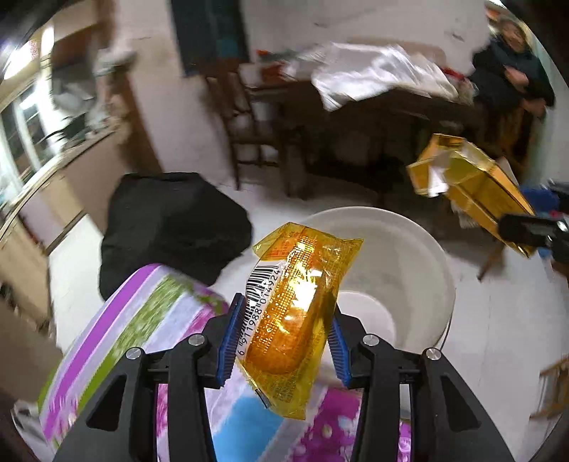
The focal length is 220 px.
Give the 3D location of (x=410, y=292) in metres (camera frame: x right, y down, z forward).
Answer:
(0.211, 0.085, 0.313)

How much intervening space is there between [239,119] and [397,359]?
1749 millimetres

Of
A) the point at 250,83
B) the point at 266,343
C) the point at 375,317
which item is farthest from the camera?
the point at 250,83

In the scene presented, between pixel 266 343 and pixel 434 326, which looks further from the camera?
pixel 434 326

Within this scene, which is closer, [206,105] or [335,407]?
[335,407]

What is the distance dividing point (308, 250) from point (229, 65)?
60.53 inches

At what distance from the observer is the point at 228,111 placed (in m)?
1.186

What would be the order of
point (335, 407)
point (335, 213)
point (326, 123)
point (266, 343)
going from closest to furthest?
point (266, 343) → point (335, 407) → point (335, 213) → point (326, 123)

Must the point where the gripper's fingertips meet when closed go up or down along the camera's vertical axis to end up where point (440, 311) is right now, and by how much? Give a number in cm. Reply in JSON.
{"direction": "down", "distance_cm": 5.3}

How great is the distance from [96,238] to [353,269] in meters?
2.176

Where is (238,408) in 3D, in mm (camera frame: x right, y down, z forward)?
(-53, 196, 197)

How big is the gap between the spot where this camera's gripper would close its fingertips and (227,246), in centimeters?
93.4

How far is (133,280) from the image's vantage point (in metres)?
0.354

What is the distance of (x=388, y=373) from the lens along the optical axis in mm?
54

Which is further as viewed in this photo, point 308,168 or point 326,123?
point 308,168

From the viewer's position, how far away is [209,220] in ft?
3.424

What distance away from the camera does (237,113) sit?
126.0cm

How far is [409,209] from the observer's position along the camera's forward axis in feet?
3.680

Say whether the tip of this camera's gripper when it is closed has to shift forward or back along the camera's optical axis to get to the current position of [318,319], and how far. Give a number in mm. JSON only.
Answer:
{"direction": "back", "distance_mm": 37}

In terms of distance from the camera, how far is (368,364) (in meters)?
0.064

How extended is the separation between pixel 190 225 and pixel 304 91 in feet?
2.489

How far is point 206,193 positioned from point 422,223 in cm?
119.4

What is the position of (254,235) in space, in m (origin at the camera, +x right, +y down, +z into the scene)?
(-0.159, -0.035, 1.167)

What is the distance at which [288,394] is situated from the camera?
0.271 ft

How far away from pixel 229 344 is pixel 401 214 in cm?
125.4

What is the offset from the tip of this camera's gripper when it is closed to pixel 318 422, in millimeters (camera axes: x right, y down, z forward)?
(39, 165, 47)

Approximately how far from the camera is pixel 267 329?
0.087 meters
